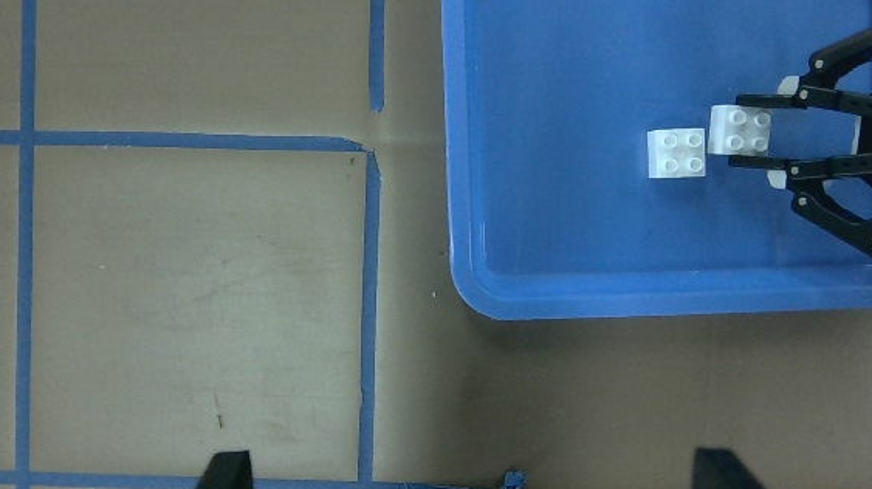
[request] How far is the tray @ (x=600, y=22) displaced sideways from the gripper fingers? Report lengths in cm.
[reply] Right 10.7 cm.
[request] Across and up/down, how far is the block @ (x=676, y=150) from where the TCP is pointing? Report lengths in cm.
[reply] Right 15.3 cm, then up 5.4 cm.
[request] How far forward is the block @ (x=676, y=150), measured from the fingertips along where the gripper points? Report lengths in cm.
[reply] 32.1 cm.
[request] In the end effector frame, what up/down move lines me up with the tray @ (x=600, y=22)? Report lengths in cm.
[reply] Up 14.0 cm.
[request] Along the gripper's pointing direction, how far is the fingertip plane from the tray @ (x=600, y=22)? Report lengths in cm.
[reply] 34.7 cm.
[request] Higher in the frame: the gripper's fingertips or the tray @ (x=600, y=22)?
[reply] The tray @ (x=600, y=22).
